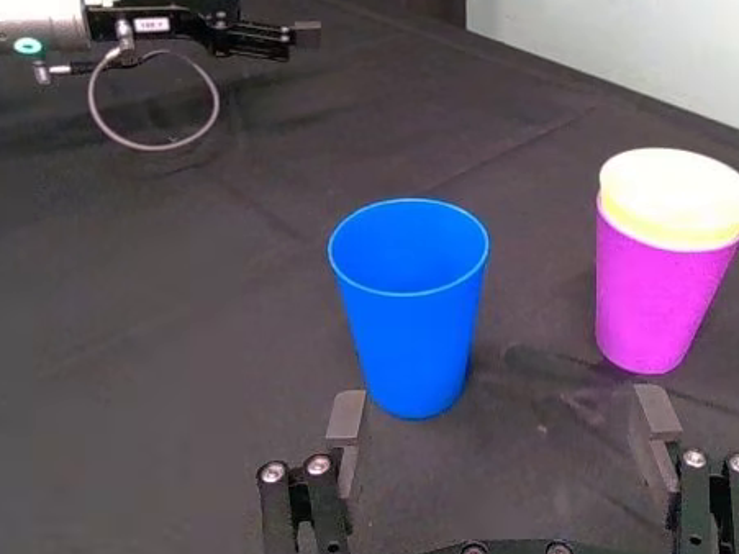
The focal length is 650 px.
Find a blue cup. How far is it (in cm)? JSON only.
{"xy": [407, 256], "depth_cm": 29.7}
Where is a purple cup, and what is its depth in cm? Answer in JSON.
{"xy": [657, 292], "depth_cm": 27.1}
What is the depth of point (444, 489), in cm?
25.7
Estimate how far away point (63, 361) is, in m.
0.310
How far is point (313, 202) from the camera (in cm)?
43.1
